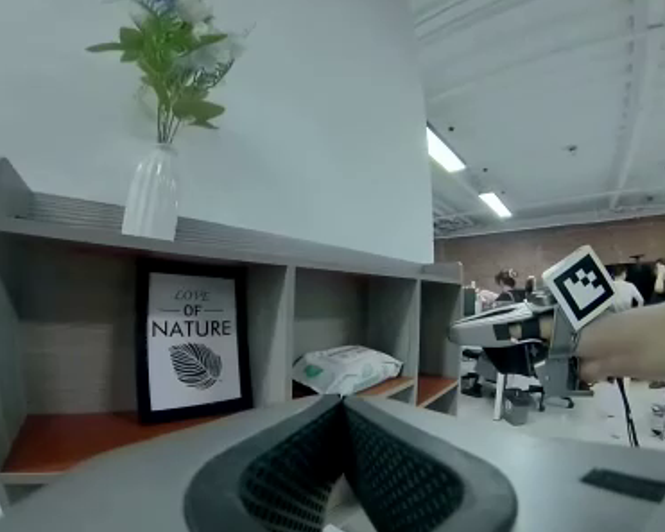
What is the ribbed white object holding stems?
A white vase.

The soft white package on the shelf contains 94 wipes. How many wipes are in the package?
The package contains 94 wipes.

the depth at the white vase @ column 153, row 194? Give it in centimeters.
27.4

Point column 425, row 235 vs point column 133, row 271, which is nearer the lens?
point column 133, row 271

Please identify which of point column 362, row 343 and point column 484, row 142 is nearest the camera.
point column 362, row 343

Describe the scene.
A gray shelf unit with reddish-brown cubby bases holds a black-framed print and a white soft package, with a vase of flowers on top. A dark gripper is in the foreground, and a hand with a device bearing a black-and-white marker is at the right. Behind it is an office-like room with people, chairs and ceiling lights.

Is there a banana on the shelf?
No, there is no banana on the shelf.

